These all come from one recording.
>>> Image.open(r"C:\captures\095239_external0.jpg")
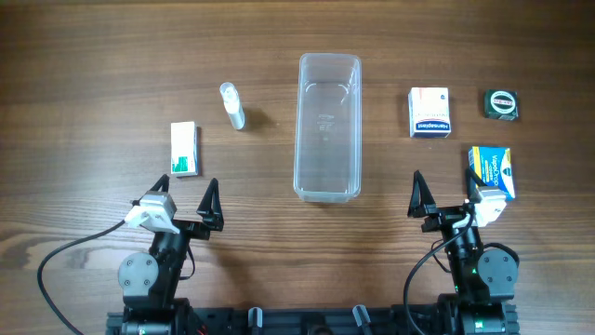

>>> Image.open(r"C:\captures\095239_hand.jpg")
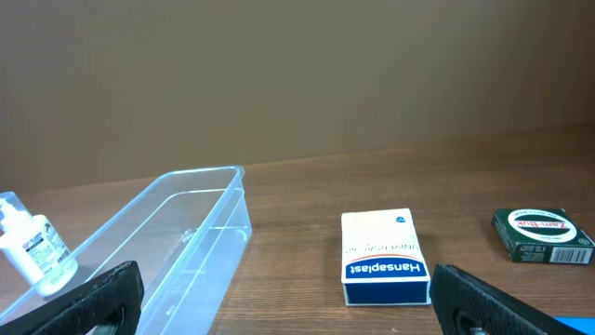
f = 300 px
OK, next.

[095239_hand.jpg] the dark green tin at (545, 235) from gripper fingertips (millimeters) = 325
